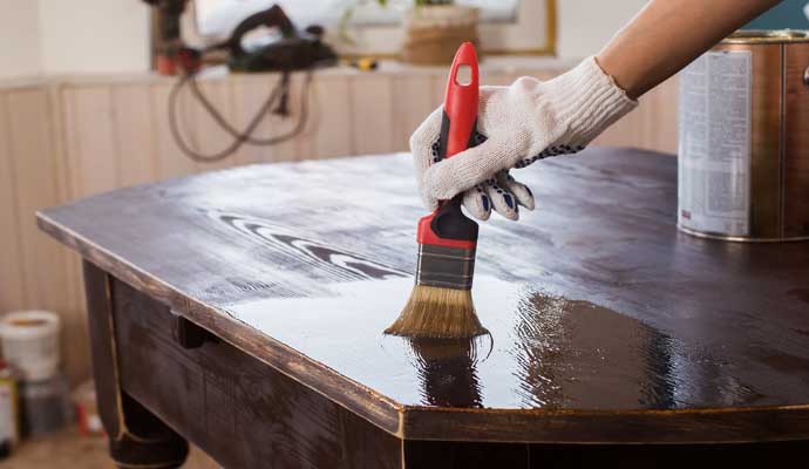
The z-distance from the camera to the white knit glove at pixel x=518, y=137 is one hundred fifty-one centimetres.
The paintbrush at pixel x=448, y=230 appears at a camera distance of one hundred forty-nine centimetres.
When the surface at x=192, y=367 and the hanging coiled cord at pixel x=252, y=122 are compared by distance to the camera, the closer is the surface at x=192, y=367.
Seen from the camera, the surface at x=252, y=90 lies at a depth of two hundred ninety-eight centimetres.
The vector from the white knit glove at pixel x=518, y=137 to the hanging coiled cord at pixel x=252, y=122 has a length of one hundred fifty-three centimetres.
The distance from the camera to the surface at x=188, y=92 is two hundred ninety-seven centimetres.
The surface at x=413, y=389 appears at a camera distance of one hundred thirty-nine centimetres.
